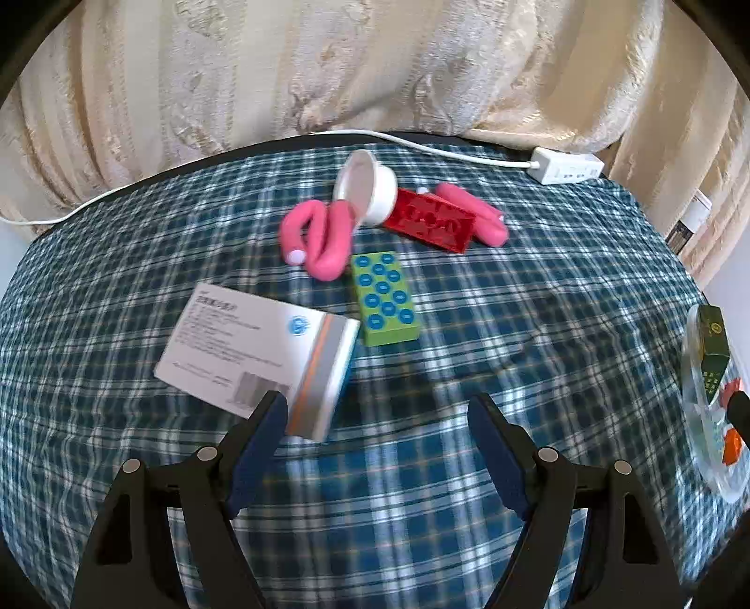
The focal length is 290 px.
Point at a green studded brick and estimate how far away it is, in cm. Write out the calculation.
Position in the image: (385, 298)
Opposite edges: (357, 302), (409, 293)
Apparent span = sqrt((409 - 357)**2 + (302 - 293)**2) = 53 px
True span ~ 3.1 cm
Distance from the camera = focal length * true span / apparent span = 290 * 3.1 / 53 = 17.0 cm
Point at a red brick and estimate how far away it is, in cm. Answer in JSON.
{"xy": [431, 220], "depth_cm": 19.9}
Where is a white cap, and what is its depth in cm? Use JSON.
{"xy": [366, 192], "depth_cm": 18.7}
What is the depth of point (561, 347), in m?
0.167
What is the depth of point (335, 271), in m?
0.178
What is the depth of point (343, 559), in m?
0.098
